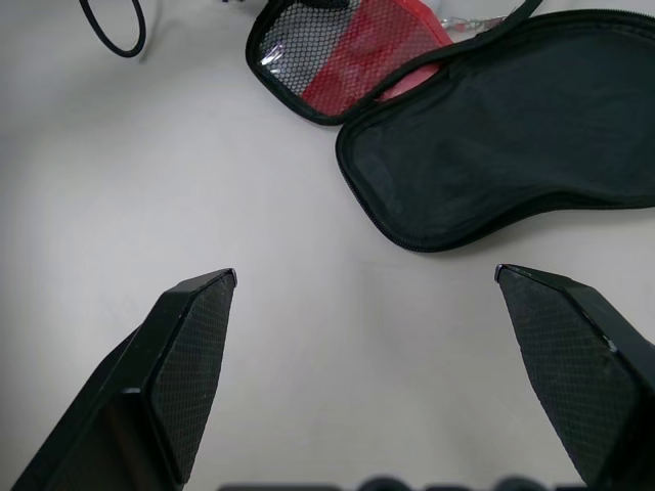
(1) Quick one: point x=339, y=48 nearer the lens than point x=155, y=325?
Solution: no
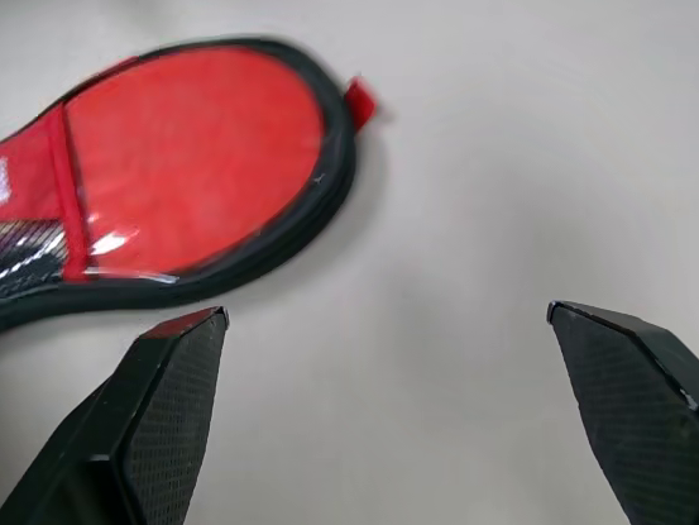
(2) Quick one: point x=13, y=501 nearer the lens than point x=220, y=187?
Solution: yes
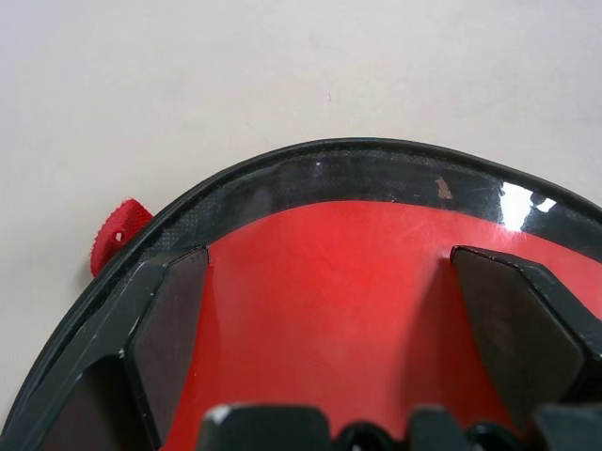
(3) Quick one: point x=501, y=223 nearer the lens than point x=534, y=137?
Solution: yes
